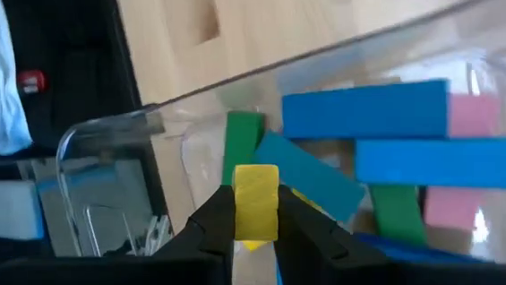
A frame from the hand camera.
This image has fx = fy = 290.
If the green block at pixel [394, 198] gets picked up only if it is not farther from the camera than the yellow block at pixel [257, 181], does the green block at pixel [394, 198] get picked up?
(A) no (B) yes
=> A
After the green block at pixel [394, 198] and the yellow block at pixel [257, 181] trade places, the yellow block at pixel [257, 181] ends up on which side of where it started in the image, left or right?
(A) right (B) left
=> A
If the two were slid sideways, each keeping its distance from the camera, until they overlapped in the picture, which of the green block at pixel [394, 198] or the yellow block at pixel [257, 181] would be partly hidden?
(A) the yellow block (B) the green block
=> B
If the green block at pixel [394, 198] slid steadily leftward across the picture while the yellow block at pixel [257, 181] stayed put, would their side-to-side gap shrink at first?
(A) yes (B) no
=> A
If the items were listed from top to bottom as they appear in the image, would the long blue rectangular block at pixel [396, 110] come after the green block at pixel [394, 198]?
(A) no (B) yes
=> A
